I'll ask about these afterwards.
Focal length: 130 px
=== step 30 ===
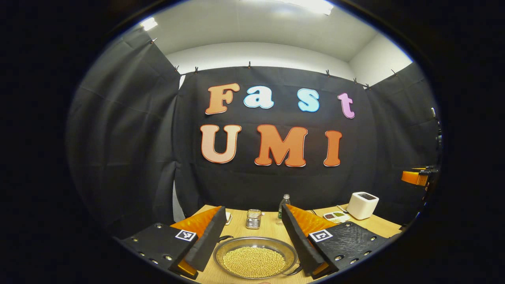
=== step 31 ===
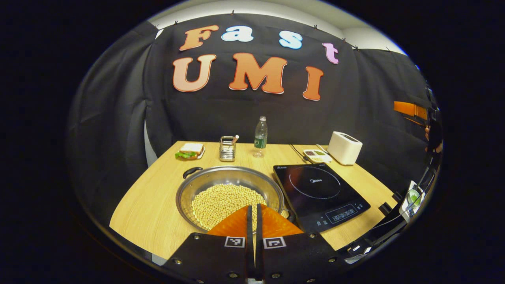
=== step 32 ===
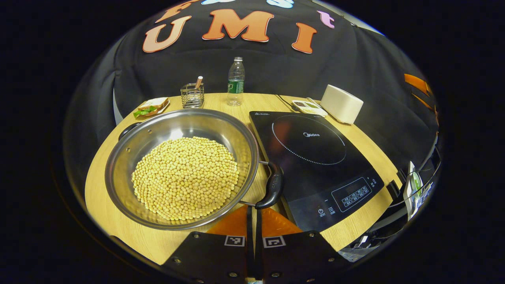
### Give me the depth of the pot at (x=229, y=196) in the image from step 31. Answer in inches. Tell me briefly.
Looks like 13.5 inches.

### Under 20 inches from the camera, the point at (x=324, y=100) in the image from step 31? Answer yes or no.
No.

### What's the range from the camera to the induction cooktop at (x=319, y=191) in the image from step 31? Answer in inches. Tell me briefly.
That's 13.6 inches.

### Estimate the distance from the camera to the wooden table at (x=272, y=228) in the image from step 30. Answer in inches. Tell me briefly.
20.8 inches or so.

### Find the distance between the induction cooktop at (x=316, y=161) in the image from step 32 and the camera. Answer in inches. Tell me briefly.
8.5 inches or so.

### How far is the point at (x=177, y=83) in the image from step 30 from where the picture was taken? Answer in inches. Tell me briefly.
Roughly 34.2 inches.

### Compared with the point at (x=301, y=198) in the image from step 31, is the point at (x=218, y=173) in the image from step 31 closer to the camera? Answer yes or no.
No.

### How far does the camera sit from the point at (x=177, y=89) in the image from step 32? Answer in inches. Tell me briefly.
23.7 inches.

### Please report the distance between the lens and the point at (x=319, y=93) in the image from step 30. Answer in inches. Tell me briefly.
I'd estimate 32.0 inches.

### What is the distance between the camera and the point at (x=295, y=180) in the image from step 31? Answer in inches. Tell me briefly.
15.7 inches or so.

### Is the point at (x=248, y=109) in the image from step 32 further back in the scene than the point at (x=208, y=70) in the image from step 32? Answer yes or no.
No.

